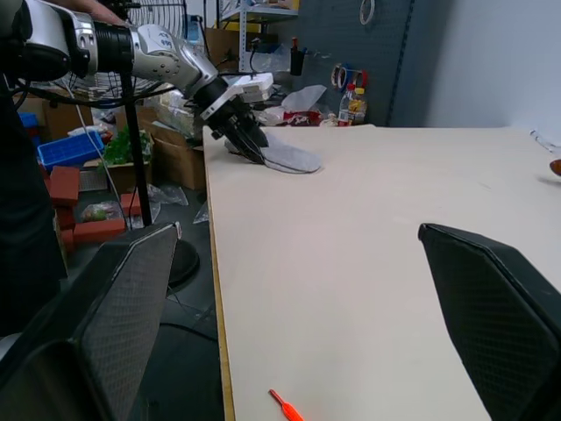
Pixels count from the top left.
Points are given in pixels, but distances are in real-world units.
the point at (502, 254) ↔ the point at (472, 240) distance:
0.9 cm.
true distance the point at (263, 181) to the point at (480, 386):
41.4 cm.
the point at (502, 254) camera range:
7.2 cm.
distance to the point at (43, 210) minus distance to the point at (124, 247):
50.8 cm.
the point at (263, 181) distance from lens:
47.6 cm.
